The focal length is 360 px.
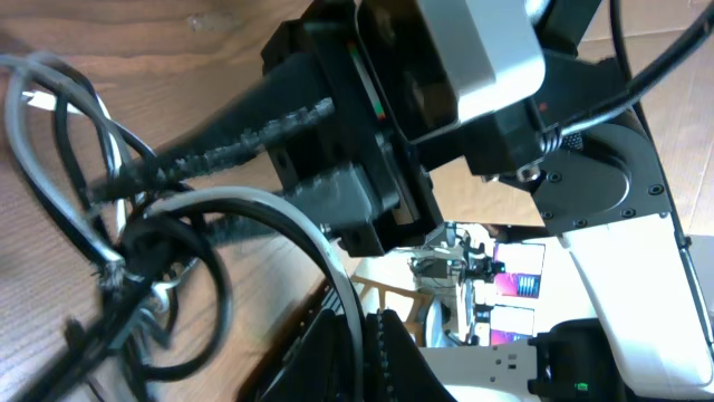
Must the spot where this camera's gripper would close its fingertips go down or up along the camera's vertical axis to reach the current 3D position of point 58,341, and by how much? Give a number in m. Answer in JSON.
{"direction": "down", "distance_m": 0.071}

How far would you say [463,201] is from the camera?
943mm

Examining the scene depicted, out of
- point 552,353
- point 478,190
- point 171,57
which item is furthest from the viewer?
point 478,190

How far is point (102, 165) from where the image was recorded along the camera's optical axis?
0.957 feet

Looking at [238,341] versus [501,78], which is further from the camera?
[238,341]

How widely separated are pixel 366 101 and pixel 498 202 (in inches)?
33.81

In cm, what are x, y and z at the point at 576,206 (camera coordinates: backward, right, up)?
(-19.0, 11.4, -0.2)

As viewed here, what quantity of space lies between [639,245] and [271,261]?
16.66 inches

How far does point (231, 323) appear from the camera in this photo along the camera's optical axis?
0.44 metres

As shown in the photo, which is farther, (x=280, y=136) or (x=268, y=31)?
(x=268, y=31)

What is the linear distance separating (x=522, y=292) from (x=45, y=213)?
3.11 m

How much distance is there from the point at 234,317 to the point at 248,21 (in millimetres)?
366

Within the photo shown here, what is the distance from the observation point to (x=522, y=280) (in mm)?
2844

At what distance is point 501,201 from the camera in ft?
2.98

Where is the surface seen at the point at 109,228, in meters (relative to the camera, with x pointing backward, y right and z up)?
(-0.271, -0.189, -0.020)

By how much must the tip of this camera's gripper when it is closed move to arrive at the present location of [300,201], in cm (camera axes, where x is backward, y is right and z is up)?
(-2.6, -1.9, 3.4)

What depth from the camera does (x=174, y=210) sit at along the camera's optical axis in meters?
0.11

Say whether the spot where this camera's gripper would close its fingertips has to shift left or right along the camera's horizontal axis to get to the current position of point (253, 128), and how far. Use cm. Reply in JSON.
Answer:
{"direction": "left", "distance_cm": 3.2}

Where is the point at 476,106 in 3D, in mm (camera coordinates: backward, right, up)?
(-83, 27, 22)

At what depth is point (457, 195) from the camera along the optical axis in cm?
94.3

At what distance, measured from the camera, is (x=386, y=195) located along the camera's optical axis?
12.8cm

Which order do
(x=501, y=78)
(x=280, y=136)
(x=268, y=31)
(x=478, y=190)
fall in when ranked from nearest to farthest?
(x=501, y=78) < (x=280, y=136) < (x=268, y=31) < (x=478, y=190)

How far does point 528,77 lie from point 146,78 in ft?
1.14

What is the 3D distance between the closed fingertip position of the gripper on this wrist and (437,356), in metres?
0.34

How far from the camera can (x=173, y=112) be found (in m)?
0.35

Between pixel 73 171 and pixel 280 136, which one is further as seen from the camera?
pixel 73 171
